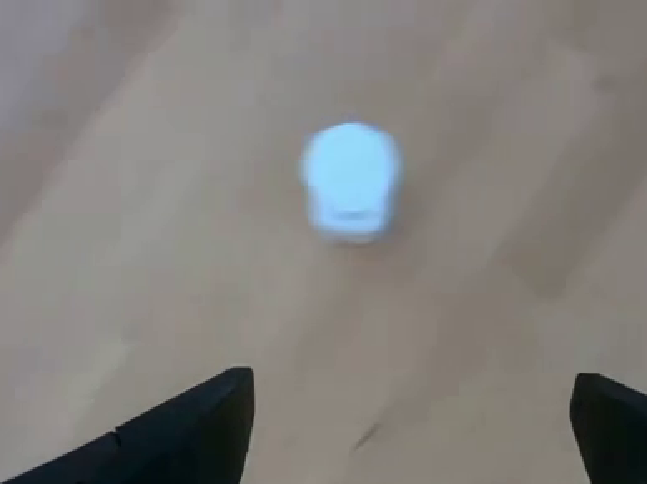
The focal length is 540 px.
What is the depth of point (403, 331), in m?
0.316
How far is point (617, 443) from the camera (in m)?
0.089
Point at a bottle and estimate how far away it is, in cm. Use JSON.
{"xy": [353, 180], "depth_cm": 23.3}
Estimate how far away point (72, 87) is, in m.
0.316
